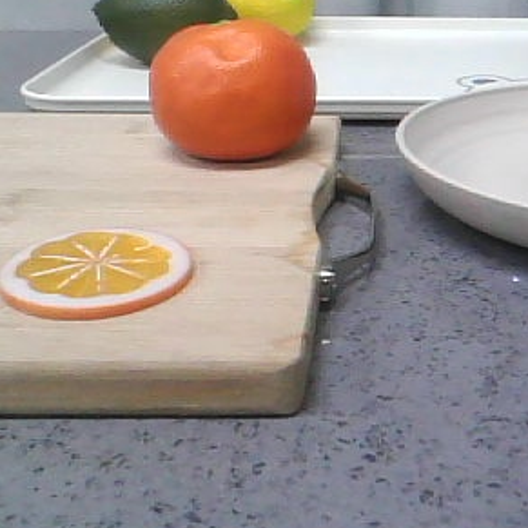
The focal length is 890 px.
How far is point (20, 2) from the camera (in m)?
0.748
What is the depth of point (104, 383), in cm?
23.1
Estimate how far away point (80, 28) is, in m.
0.752
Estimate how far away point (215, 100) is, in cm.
35.3
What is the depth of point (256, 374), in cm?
23.2
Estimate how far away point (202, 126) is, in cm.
35.7
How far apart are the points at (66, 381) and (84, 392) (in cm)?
0.5
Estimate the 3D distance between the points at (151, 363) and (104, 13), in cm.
42.7
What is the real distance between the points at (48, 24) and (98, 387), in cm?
60.9
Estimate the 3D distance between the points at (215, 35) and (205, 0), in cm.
24.3
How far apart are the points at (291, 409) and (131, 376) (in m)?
0.042
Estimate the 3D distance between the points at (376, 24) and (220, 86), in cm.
39.4
